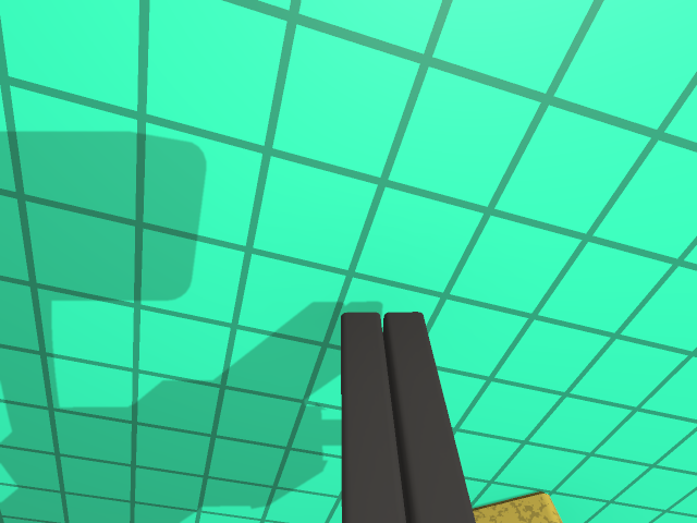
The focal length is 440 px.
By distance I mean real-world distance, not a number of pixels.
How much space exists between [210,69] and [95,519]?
0.655 ft

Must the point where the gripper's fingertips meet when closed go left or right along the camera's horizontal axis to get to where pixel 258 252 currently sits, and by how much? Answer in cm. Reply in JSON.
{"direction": "left", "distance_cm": 3.2}

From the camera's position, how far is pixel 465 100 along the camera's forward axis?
0.302 feet

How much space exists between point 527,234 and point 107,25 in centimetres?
10.3

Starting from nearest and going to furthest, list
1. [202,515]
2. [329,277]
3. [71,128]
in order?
[71,128], [329,277], [202,515]

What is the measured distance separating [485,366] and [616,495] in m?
0.102

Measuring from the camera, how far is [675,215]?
0.352ft

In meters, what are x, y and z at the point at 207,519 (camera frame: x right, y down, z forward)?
(-0.061, 0.112, 0.190)

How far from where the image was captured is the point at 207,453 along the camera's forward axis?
163mm

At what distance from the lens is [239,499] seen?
18.1 cm

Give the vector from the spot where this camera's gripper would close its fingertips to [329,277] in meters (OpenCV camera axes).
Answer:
(-0.013, -0.015, 0.006)

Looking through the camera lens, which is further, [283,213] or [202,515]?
[202,515]

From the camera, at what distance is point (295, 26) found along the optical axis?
84mm

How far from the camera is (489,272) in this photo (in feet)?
0.384

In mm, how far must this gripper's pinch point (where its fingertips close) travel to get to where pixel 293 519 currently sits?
126

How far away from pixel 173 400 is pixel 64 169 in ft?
0.268

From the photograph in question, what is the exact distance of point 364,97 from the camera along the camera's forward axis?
92 mm

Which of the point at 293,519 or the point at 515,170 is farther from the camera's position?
the point at 293,519

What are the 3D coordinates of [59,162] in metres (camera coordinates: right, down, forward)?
(-0.066, -0.023, 0.100)

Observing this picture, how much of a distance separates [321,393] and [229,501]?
7.9cm

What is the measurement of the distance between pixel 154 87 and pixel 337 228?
0.165ft

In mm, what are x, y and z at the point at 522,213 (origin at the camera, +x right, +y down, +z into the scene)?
(43, -12, 107)

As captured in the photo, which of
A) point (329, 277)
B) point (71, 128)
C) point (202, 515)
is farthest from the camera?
point (202, 515)

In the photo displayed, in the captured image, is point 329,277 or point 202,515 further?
point 202,515

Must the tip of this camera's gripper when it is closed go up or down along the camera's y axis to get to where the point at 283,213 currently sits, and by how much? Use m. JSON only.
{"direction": "up", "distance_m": 0.031}

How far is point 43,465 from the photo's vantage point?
0.548 ft

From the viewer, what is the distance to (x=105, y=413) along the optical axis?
150 millimetres
